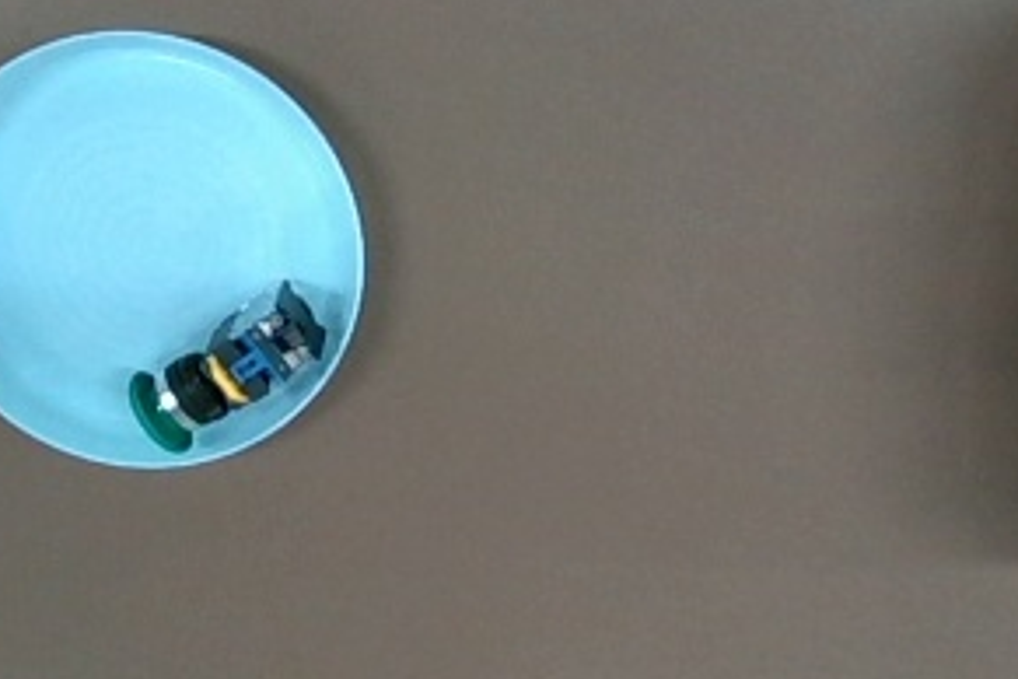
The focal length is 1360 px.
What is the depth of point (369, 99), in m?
0.55
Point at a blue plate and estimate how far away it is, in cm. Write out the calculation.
Pixel: (127, 183)
Edges: (138, 33), (138, 467)
Span in pixels = 467 − 33 = 434 px
Actual span ≈ 18.2 cm
Distance from the camera = focal length × actual span ÷ span in pixels = 1360 × 18.2 ÷ 434 = 57.0 cm
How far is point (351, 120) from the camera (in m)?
0.56
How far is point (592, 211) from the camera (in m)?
0.56
